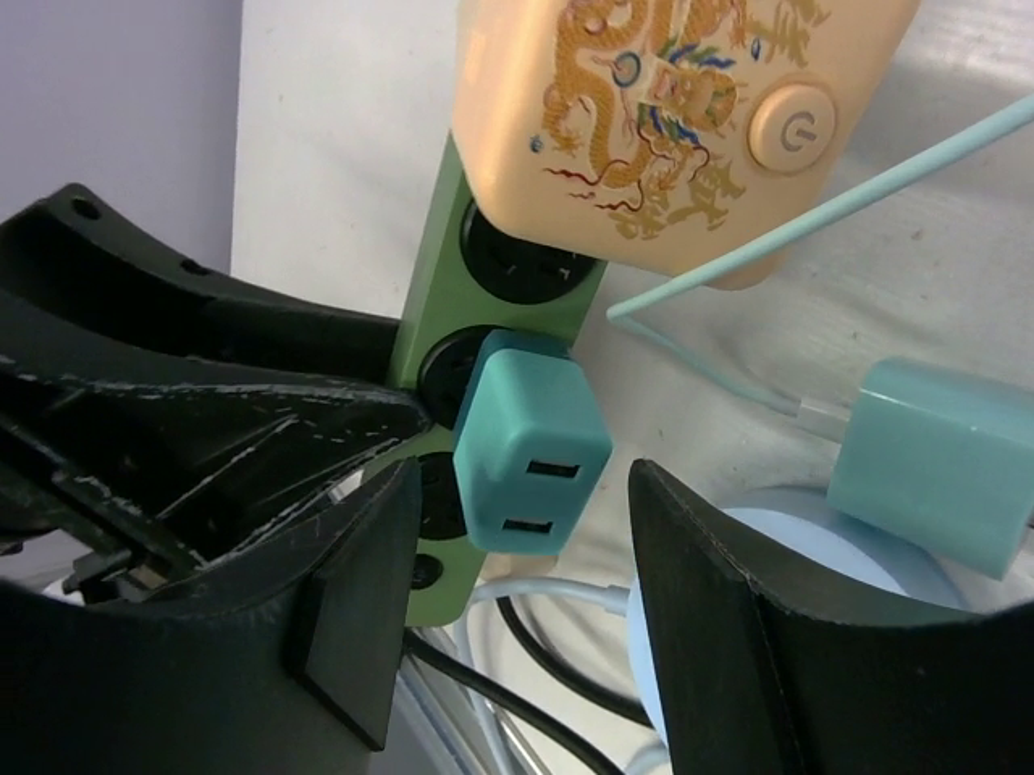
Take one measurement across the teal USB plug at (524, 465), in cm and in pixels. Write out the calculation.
Real size ≈ 5.5 cm
Opposite edges: (497, 550), (563, 344)
Apparent size = √((563 - 497)² + (550 - 344)²) = 216 px
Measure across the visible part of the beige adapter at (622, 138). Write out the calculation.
Real size ≈ 6.9 cm
Opposite edges: (454, 138), (847, 138)
Apparent size = 847 - 454 = 393 px
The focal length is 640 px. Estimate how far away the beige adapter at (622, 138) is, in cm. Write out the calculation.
Distance from the camera = focal length · real size / apparent size = 640 · 6.9 / 393 = 11.2 cm
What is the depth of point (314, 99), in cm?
40.3
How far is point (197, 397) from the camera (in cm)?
16.2
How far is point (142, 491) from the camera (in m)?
0.17
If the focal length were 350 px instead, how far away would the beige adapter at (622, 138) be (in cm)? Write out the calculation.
Distance from the camera = focal length · real size / apparent size = 350 · 6.9 / 393 = 6.1 cm
